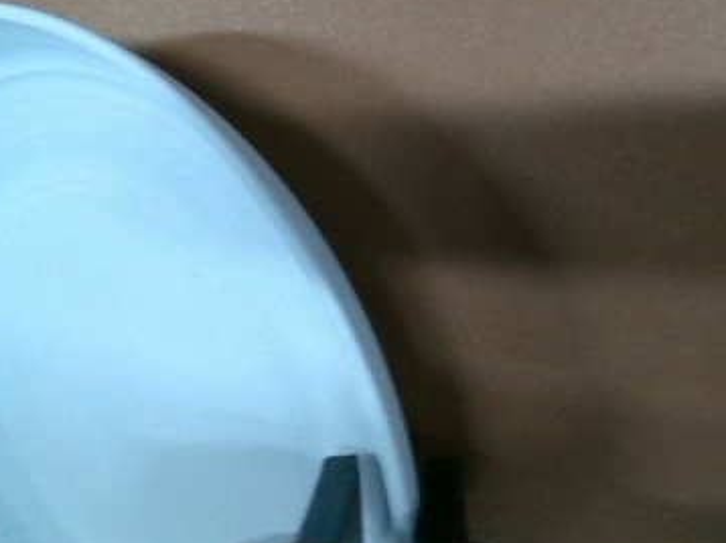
Prompt: Estimate depth: pixel x=364, y=223.
Options: 16.2 centimetres | 8.4 centimetres
Response: 16.2 centimetres

Prompt: depth of pixel x=443, y=347
Options: 32.5 centimetres | 15.9 centimetres | 7.8 centimetres | 66.5 centimetres
Response: 15.9 centimetres

Prompt: For this image, determine the depth of pixel x=274, y=485.
Options: 2.3 centimetres | 17.5 centimetres | 8.9 centimetres | 4.5 centimetres
Response: 17.5 centimetres

Prompt: 27 centimetres: is pixel x=455, y=187 farther than that from the camera?
Options: Yes | No
Response: No

Prompt: is pixel x=138, y=525 nearer to camera compared to pixel x=424, y=509
Options: Yes | No
Response: No

